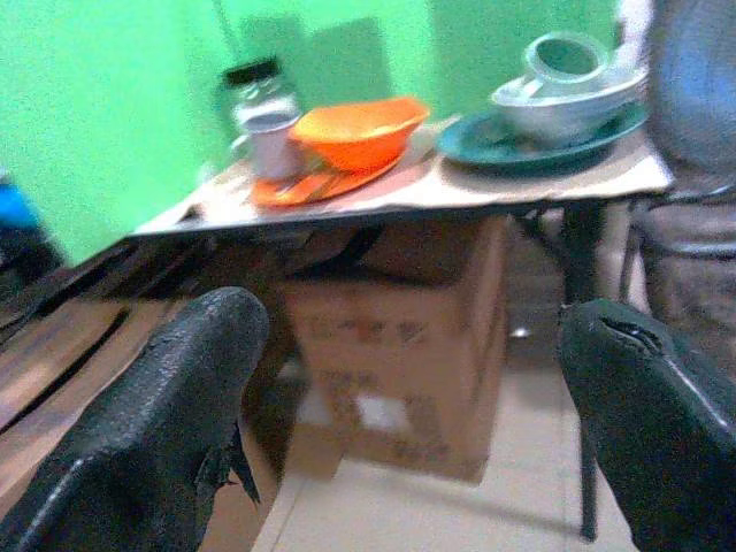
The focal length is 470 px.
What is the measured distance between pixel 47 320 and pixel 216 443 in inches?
38.38

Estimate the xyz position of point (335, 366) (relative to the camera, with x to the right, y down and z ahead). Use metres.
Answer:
(-0.066, 0.161, 0.866)

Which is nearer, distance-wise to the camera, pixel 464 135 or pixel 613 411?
pixel 613 411

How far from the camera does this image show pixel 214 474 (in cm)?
7.5

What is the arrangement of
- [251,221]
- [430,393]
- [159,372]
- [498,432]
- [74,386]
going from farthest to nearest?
[498,432] > [430,393] > [74,386] > [251,221] > [159,372]

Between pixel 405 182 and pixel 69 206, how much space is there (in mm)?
418

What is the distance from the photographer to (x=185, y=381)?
0.220 feet

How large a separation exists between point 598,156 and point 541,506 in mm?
642

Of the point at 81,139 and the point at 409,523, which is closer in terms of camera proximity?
the point at 81,139

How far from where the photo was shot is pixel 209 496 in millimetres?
75

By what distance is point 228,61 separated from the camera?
784 millimetres

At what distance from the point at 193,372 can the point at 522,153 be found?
51.9 centimetres

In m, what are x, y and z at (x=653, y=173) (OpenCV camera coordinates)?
(0.259, -0.097, 0.427)

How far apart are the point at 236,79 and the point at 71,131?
24.5 cm

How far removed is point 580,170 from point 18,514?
501mm

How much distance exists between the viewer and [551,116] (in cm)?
47.2

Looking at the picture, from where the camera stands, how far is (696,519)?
61 mm

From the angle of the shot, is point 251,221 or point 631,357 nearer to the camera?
point 631,357

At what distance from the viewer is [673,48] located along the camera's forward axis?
0.651 meters

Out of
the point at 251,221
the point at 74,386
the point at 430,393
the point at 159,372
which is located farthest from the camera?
the point at 430,393

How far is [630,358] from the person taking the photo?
74 mm

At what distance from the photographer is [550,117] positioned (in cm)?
47.4

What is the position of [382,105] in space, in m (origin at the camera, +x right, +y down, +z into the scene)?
(0.016, -0.244, 0.658)
